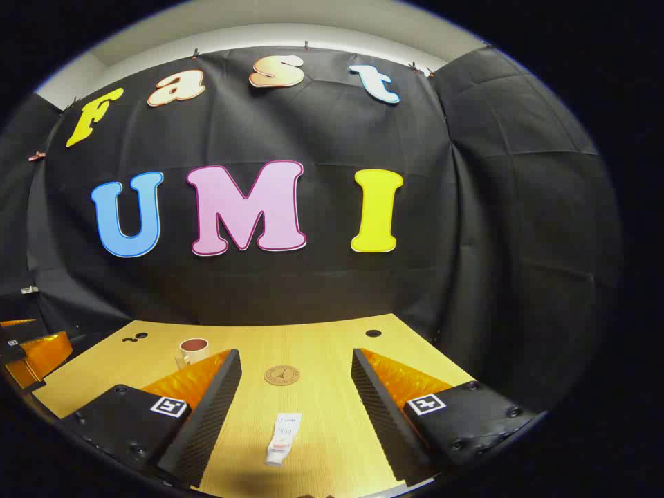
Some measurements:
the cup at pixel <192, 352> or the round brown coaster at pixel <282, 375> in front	The cup
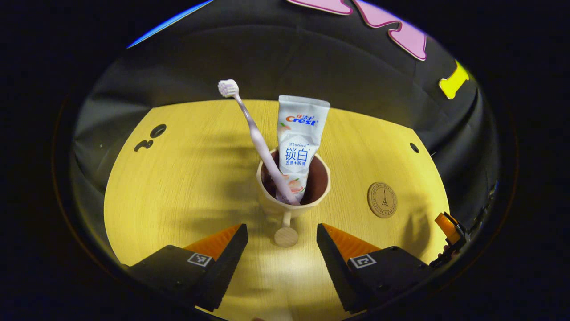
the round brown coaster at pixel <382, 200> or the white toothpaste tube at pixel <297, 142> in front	The white toothpaste tube
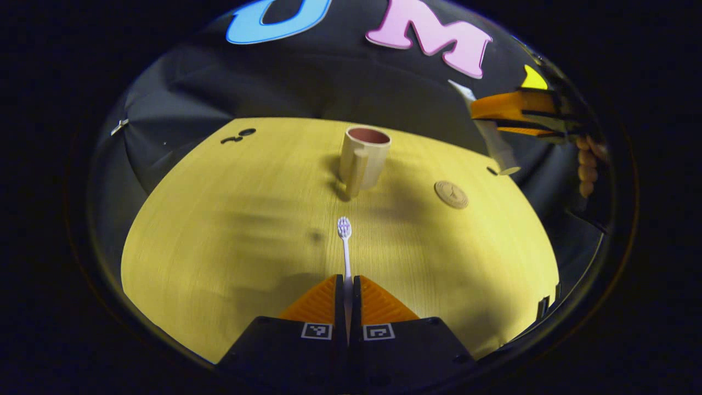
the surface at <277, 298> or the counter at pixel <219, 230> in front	The surface at <277, 298>
